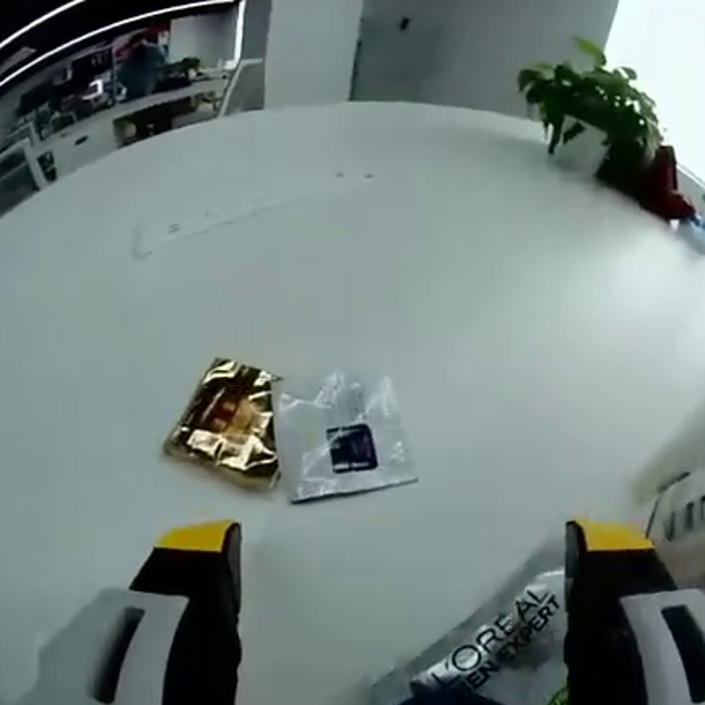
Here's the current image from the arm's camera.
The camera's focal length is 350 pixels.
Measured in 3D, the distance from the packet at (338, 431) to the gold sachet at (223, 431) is 5.9cm.
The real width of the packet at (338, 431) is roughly 6.2cm.
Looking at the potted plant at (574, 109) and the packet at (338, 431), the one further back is the potted plant.
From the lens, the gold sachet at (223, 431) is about 15.3cm away.
